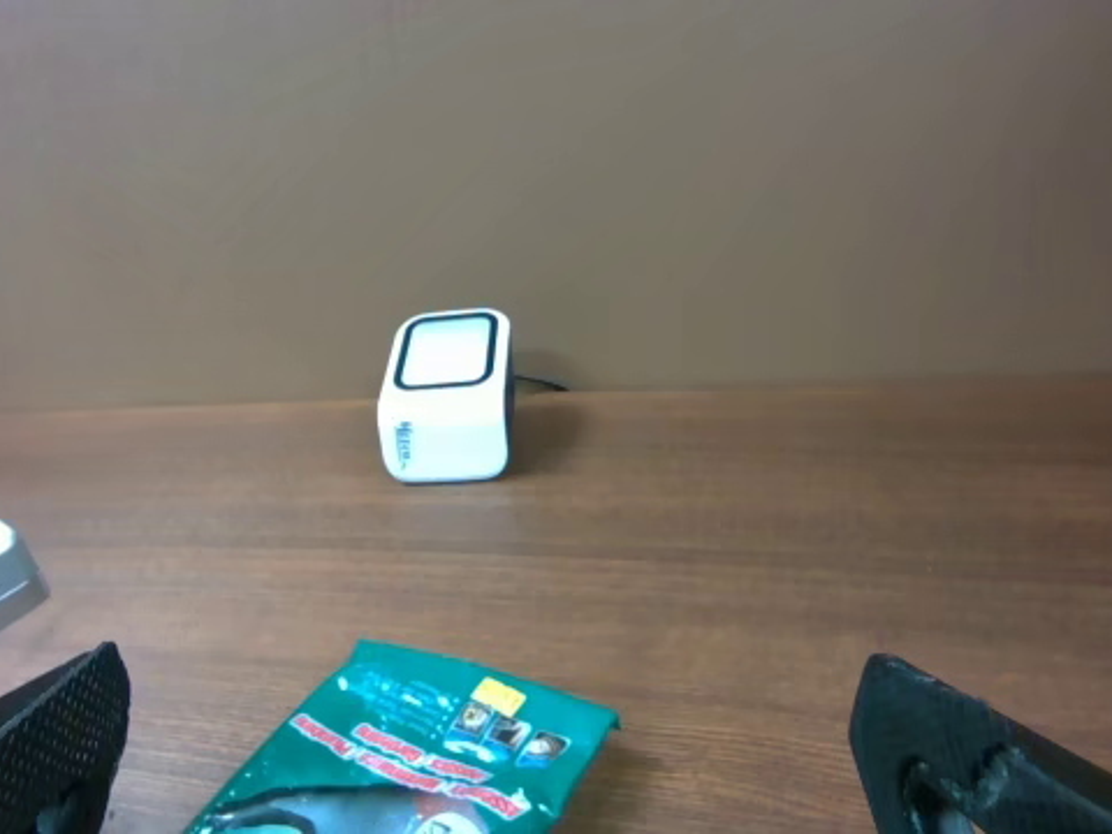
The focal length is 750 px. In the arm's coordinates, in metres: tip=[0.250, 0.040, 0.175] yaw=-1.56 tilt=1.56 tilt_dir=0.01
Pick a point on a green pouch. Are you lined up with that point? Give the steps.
Green pouch: pixel (429, 744)
Spot straight below the gripper: below the picture
Offset right in the picture ≈ -0.048 m
Offset up in the picture ≈ 0.145 m
Picture right, in the arm's axes = (cos(yaw), sin(yaw)) = (cos(-1.56), sin(-1.56)) = (0.011, -1.000)
Picture up, in the arm's axes = (-sin(yaw), cos(yaw)) = (1.000, 0.011)
Move = offset right × picture right + offset up × picture up = -0.048 × (0.011, -1.000) + 0.145 × (1.000, 0.011) = (0.144, 0.050) m
New position = tip + move = (0.250, 0.040) + (0.144, 0.050) = (0.394, 0.090) m
Distance to move = √(0.144² + 0.050²) = 0.152 m
Lined up (within 0.02 m)? 0.152 ≥ 0.02, so no
